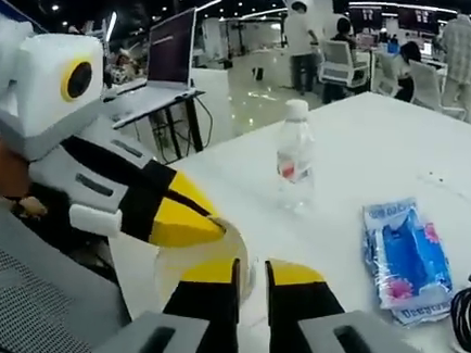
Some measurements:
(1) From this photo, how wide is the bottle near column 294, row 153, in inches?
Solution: Measured across, the bottle near column 294, row 153 comes to 2.0 inches.
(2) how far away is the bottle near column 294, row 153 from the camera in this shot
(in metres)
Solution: From the lens, the bottle near column 294, row 153 is about 0.322 metres away.
